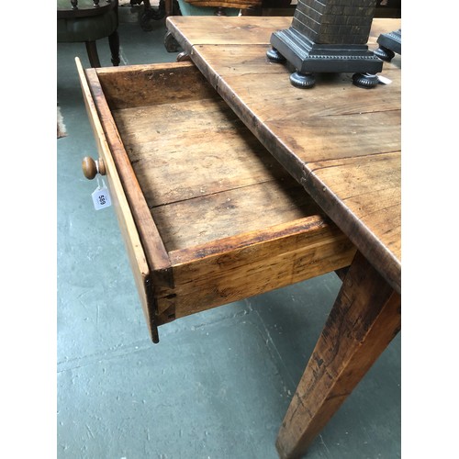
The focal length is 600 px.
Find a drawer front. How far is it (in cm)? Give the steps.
Location: (123, 209)
Edge pixels: (76, 58), (156, 341)
Span in the image = √((156 - 76)² + (341 - 58)²) = 294 px
Real span ≈ 45.3 cm
Distance = focal length × real span / span in the image = 600 × 45.3 / 294 = 92.4 cm
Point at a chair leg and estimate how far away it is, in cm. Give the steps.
Location: (115, 47)
Edge pixels: (114, 31), (116, 65)
Span in the image = √((116 - 114)² + (65 - 31)²) = 34 px
Real span ≈ 14.6 cm
Distance = focal length × real span / span in the image = 600 × 14.6 / 34 = 257.6 cm
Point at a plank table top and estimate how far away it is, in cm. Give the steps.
Location: (315, 127)
Edge pixels: (210, 16), (400, 289)
Span in the image = √((400 - 210)² + (289 - 16)²) = 333 px
Real span ≈ 57.2 cm
Distance = focal length × real span / span in the image = 600 × 57.2 / 333 = 103.1 cm
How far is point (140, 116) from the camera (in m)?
1.357
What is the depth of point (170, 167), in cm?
122.2
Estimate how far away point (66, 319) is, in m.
1.598
